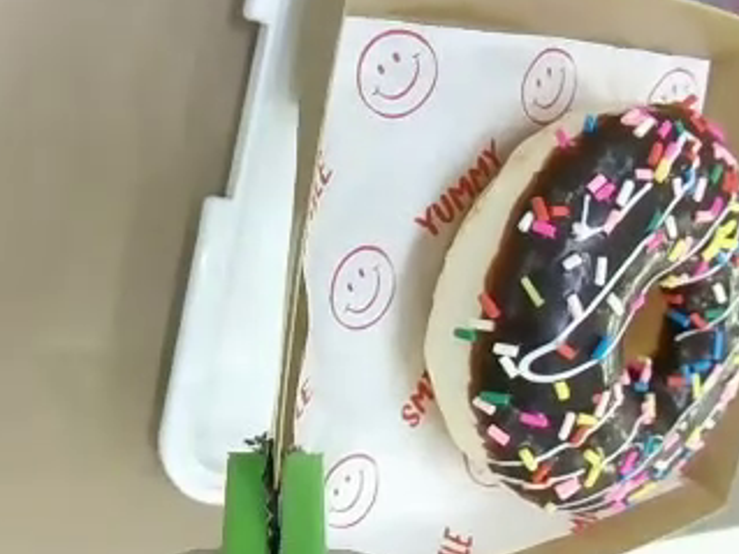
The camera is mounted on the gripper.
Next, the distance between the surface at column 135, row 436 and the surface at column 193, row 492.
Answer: Around 0.048 m, point to point.
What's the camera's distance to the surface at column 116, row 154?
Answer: It's 0.431 m away.
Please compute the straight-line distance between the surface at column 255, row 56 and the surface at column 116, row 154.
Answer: Just about 0.094 m.
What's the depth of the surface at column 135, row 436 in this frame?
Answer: 0.474 m, roughly.
